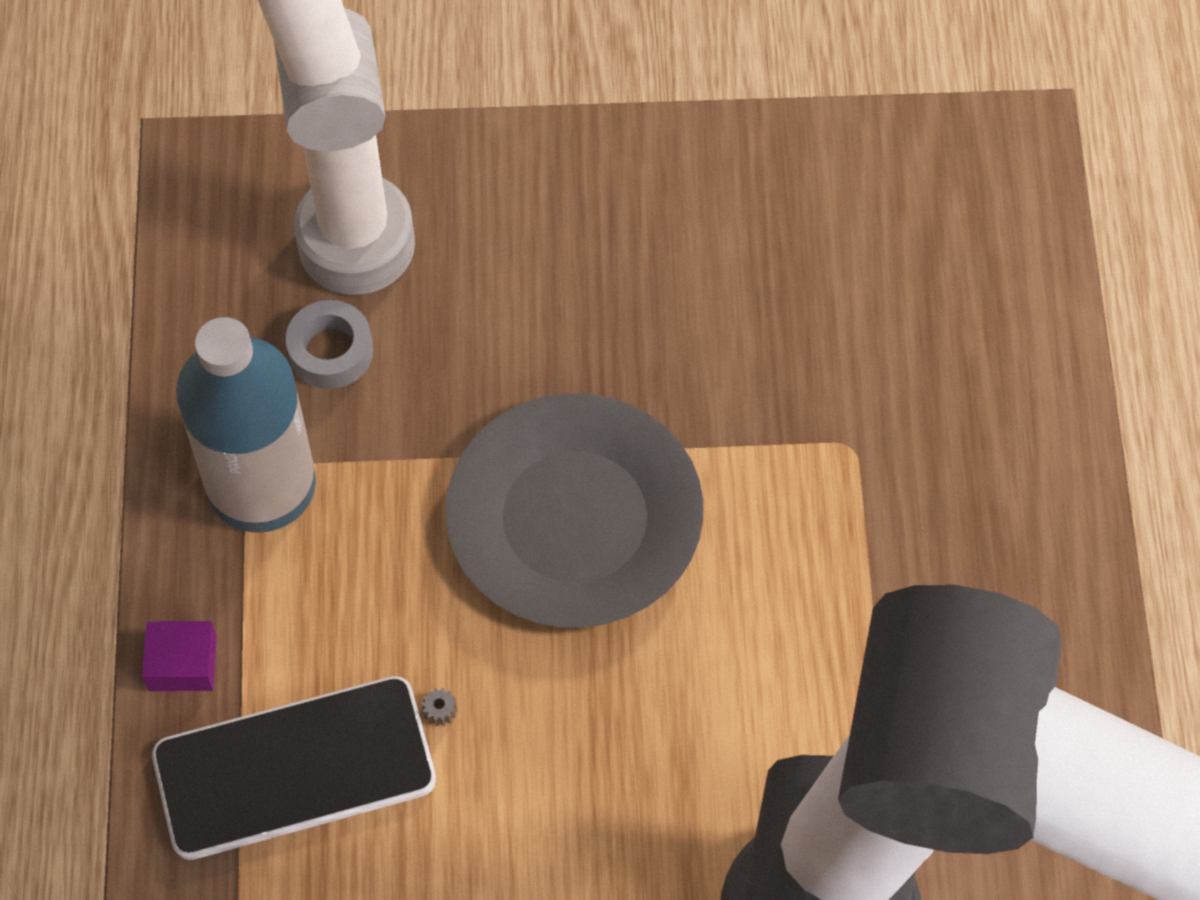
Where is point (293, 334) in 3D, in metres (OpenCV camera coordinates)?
(-0.190, -0.072, 1.657)

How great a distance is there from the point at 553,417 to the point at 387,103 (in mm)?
1030

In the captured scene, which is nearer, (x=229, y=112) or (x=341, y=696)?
(x=341, y=696)

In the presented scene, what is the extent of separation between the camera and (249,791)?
153.5cm

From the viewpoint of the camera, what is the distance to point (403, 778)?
5.047 ft

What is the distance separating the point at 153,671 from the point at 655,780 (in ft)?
0.980

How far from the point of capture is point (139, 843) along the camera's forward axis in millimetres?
1532

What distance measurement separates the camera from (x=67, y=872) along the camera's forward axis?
225.8 centimetres

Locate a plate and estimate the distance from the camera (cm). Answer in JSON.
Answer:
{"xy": [574, 510], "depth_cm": 161.8}

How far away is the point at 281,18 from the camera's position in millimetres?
1445

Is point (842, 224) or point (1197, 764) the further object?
point (842, 224)

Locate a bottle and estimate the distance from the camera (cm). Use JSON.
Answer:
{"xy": [246, 428], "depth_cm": 150.0}

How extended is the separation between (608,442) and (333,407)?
173 mm

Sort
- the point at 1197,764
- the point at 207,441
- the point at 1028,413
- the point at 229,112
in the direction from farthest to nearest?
the point at 229,112, the point at 1028,413, the point at 207,441, the point at 1197,764

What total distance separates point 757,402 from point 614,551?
0.448ft

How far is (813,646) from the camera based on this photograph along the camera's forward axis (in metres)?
1.582

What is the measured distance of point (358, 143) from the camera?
1545 millimetres

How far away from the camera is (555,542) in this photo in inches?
63.32

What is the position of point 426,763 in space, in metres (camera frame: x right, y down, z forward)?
(-0.100, 0.181, 1.542)
